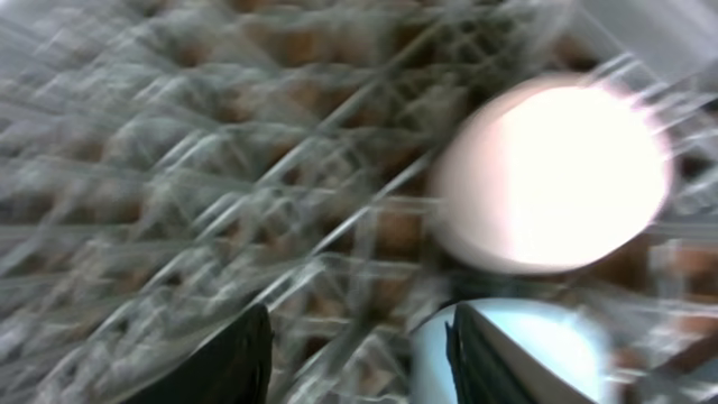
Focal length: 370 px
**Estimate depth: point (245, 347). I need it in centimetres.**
8.3 centimetres.

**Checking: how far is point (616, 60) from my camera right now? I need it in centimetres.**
18.7 centimetres.

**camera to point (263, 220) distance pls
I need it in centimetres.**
22.8 centimetres.

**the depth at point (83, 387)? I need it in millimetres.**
251 millimetres.

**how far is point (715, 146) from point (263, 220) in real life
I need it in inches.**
9.5 inches.

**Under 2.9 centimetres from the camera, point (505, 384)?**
No.

